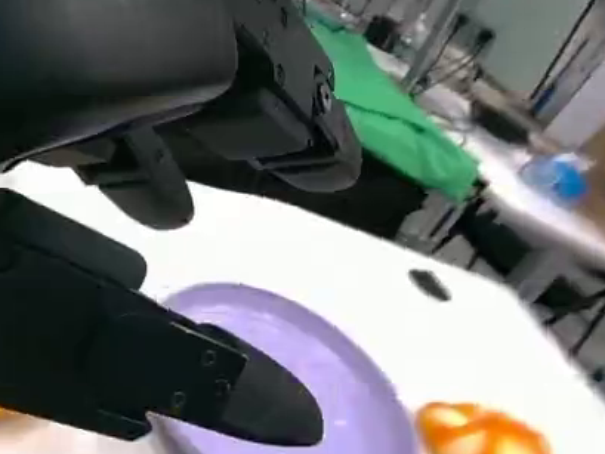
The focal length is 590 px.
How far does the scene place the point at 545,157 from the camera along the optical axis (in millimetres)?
1298

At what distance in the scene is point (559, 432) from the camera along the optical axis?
0.578 metres

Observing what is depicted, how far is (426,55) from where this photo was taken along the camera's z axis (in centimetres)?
141.9

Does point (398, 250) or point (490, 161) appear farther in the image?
point (490, 161)

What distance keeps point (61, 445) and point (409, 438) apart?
0.759 feet

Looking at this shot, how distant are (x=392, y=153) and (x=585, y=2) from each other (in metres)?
0.521

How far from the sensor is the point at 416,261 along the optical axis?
753mm

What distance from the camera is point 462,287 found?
764 mm

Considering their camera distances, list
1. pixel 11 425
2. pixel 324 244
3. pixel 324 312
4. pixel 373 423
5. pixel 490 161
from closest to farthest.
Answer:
pixel 11 425, pixel 373 423, pixel 324 312, pixel 324 244, pixel 490 161

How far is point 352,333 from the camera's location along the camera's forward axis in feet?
1.734

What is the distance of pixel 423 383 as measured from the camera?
52.0 centimetres

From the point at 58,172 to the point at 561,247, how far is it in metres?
0.967

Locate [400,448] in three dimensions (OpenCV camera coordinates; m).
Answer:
(0.066, 0.151, 0.398)

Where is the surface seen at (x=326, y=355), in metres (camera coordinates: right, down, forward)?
(0.018, 0.101, 0.458)

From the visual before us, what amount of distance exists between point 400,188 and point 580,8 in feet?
1.697

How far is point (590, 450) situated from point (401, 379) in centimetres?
22.3

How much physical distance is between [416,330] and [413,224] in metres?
0.408

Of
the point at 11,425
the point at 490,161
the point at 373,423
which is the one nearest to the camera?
the point at 11,425

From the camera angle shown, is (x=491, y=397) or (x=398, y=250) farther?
(x=398, y=250)

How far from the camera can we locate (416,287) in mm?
689

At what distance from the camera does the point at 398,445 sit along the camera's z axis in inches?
15.77

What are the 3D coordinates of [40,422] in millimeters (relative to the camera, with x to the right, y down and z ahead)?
(-135, 101, 286)

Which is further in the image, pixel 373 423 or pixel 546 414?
pixel 546 414
